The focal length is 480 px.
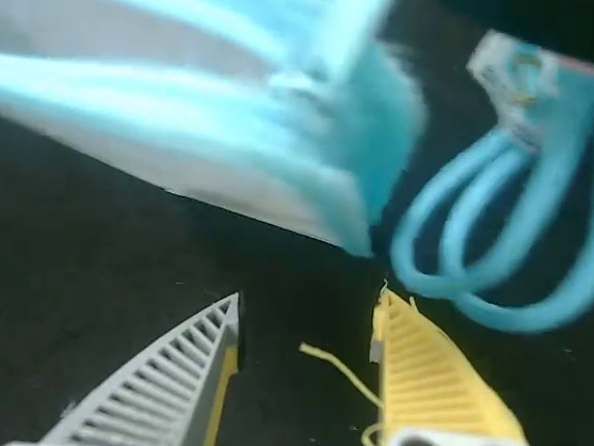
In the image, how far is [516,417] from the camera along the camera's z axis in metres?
0.221

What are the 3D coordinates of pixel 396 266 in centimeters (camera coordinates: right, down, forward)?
(5.2, 2.3, 25.6)

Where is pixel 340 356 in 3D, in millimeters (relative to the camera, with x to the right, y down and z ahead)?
(21, 65, 237)

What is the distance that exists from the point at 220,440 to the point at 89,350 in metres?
0.081

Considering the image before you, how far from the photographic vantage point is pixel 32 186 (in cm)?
29.8

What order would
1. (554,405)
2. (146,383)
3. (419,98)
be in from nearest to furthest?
(146,383) < (554,405) < (419,98)

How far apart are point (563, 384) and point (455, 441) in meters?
0.176

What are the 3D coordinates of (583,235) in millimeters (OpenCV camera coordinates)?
(155, 7, 265)

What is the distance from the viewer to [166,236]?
10.88 inches

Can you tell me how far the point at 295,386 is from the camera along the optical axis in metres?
0.230

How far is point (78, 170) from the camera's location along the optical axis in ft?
0.995

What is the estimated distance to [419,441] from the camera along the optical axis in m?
0.086

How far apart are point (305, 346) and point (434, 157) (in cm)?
14.3

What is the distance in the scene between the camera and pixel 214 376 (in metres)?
0.105

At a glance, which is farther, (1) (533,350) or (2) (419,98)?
(2) (419,98)

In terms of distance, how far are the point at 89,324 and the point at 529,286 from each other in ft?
0.746

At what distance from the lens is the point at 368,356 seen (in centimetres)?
24.2

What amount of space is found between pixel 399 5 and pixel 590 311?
26.0 cm

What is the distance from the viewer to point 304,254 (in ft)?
0.875

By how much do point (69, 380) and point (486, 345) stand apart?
203 millimetres

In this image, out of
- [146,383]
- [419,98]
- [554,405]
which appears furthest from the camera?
[419,98]

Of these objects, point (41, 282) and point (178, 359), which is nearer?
point (178, 359)

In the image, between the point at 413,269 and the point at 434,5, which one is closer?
the point at 413,269
